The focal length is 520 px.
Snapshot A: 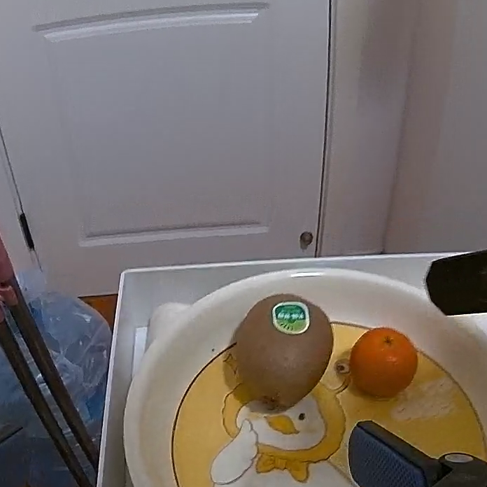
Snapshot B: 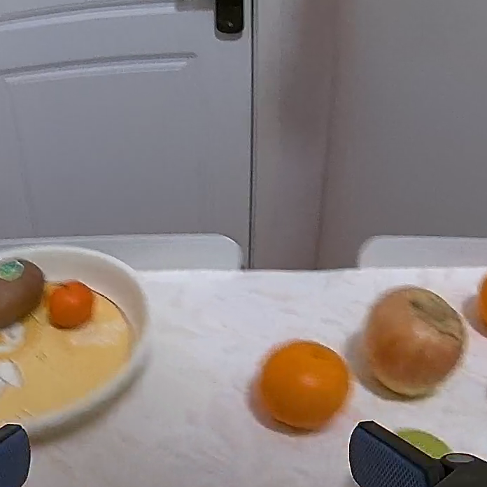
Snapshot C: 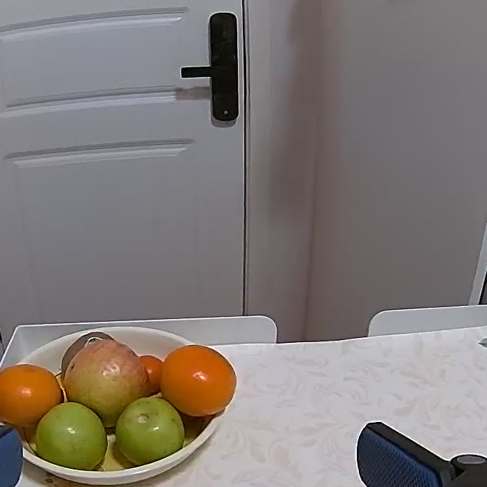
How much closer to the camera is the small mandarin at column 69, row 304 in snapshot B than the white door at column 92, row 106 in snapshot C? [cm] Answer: 86 cm
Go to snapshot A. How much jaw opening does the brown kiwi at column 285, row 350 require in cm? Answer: around 5 cm
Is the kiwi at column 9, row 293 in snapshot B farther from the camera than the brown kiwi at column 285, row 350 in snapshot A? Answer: yes
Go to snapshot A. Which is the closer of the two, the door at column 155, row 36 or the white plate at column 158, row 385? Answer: the white plate
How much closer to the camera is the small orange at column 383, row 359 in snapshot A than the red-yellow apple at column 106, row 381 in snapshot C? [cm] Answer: 15 cm
